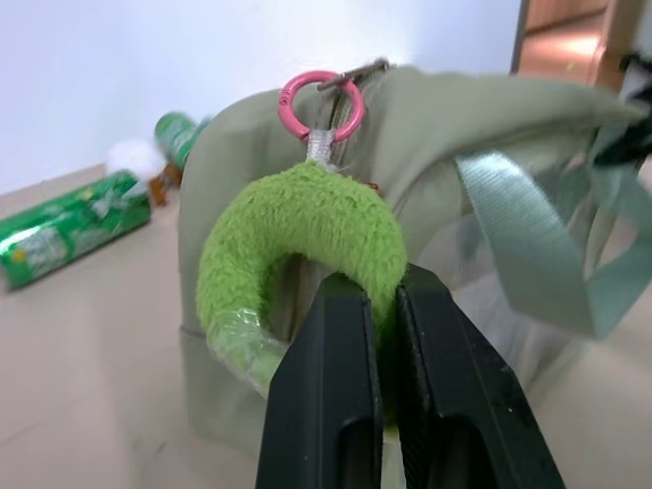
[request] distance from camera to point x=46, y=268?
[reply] 14.6 inches or so.
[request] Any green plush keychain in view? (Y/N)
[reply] Y
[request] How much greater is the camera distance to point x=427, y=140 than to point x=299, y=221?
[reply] About 0.9 inches.
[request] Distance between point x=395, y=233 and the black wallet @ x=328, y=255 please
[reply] I can't spot any black wallet.
